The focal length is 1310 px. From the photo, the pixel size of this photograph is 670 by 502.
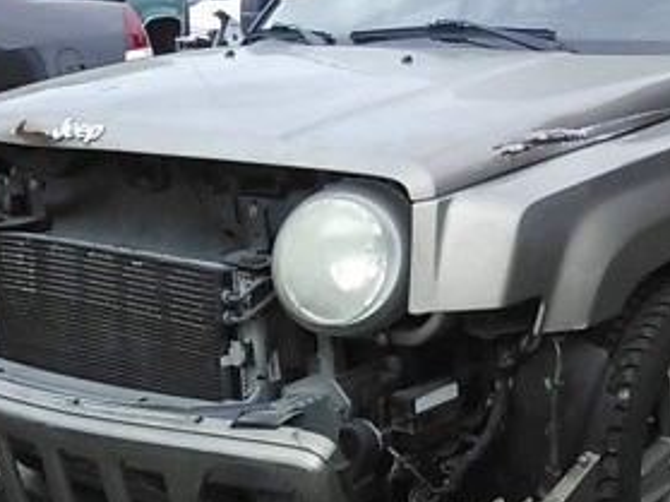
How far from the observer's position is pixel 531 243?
7.64ft

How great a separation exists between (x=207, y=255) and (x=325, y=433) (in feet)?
1.69

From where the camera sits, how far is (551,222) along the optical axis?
237cm

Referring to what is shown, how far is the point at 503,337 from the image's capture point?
8.12 feet

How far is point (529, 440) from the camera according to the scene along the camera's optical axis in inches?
97.4

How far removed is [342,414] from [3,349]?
98 centimetres

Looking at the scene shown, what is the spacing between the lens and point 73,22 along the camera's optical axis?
6.89 meters

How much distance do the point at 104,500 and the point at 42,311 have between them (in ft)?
1.59

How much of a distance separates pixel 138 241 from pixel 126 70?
2.61ft

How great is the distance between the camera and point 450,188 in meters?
2.35

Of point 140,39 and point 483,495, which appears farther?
point 140,39

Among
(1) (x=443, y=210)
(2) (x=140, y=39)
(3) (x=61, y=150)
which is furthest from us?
(2) (x=140, y=39)

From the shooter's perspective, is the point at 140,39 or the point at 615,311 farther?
the point at 140,39

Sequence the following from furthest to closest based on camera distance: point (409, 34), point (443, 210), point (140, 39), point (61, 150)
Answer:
point (140, 39) > point (409, 34) > point (61, 150) > point (443, 210)

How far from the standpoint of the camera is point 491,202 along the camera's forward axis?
7.67ft

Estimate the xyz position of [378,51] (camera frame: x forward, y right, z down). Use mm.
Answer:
(3435, 115, -515)

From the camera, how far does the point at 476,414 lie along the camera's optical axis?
8.32ft

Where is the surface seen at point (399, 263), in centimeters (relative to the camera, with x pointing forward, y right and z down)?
(234, 12, 2)

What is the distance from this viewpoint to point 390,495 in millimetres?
2483

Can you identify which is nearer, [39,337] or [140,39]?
[39,337]

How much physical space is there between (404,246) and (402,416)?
1.06 feet

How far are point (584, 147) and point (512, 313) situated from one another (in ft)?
1.37

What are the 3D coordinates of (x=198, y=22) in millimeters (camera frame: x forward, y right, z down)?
(16305, -1618, -2740)
